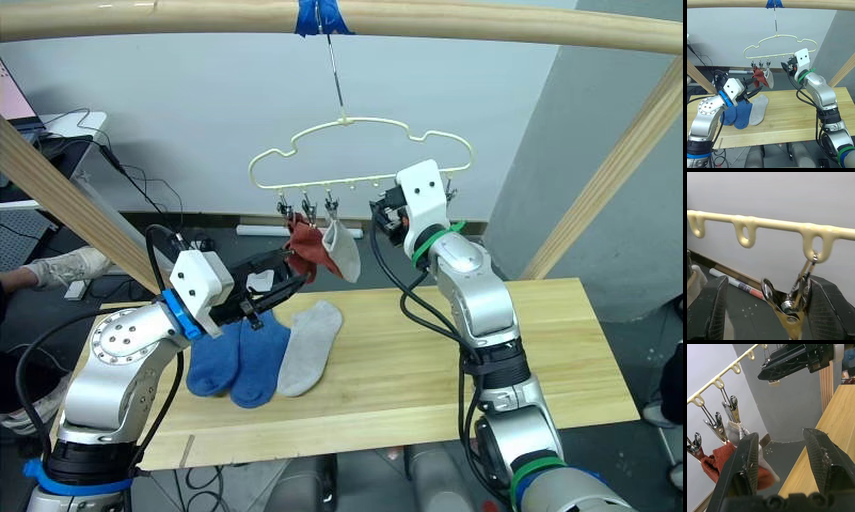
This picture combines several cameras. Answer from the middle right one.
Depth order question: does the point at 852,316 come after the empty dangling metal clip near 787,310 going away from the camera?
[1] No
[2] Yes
1
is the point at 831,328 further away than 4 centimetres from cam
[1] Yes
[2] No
1
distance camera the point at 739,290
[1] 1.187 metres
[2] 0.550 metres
1
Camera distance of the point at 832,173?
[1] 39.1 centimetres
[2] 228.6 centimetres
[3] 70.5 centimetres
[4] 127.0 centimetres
3
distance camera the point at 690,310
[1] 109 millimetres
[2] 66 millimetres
2
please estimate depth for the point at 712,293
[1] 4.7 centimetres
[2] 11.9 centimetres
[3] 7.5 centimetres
3
